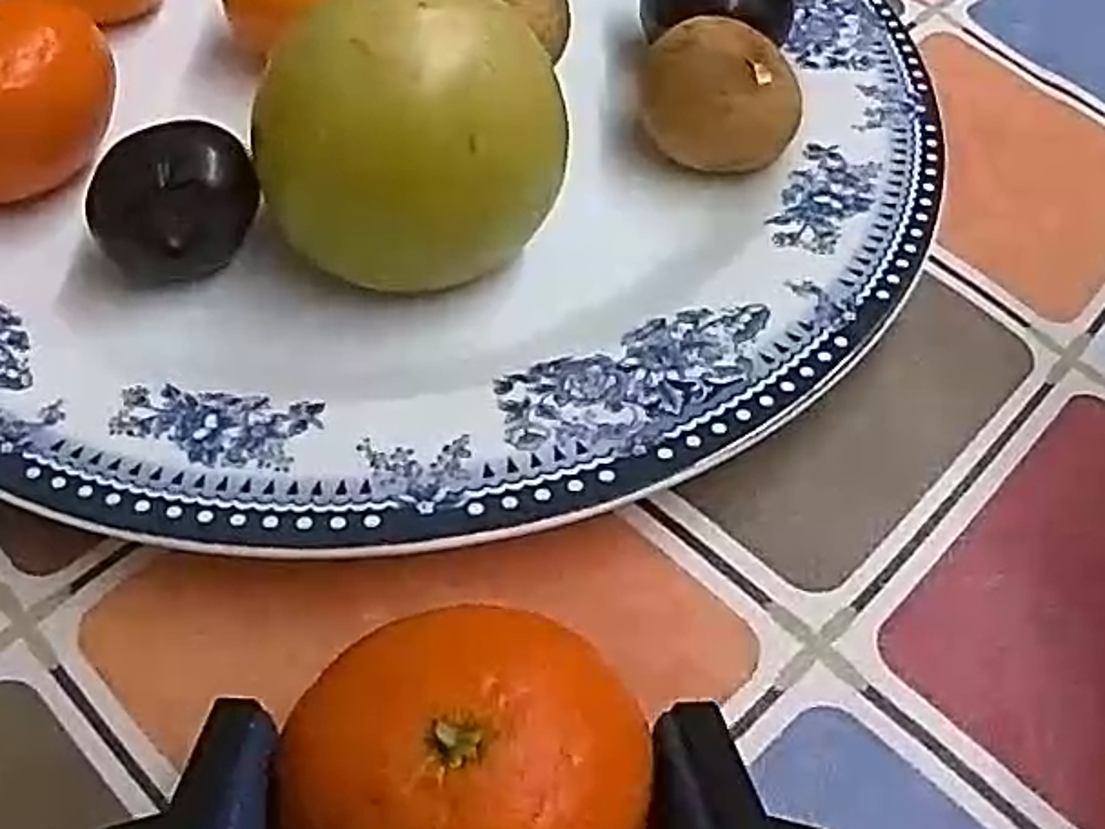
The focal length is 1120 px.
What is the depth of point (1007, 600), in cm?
14.7
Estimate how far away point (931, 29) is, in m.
0.228
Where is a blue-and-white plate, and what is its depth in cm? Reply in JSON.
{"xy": [258, 406], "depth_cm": 15.7}
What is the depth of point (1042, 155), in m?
0.204
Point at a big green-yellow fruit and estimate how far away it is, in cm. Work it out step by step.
Position in the image: (409, 119)
Endpoints: (251, 133), (566, 133)
Apparent size = 566 − 251 = 315 px
Real size ≈ 4.6 cm
Distance = focal length × real size ÷ apparent size = 1120 × 4.6 ÷ 315 = 16.4 cm
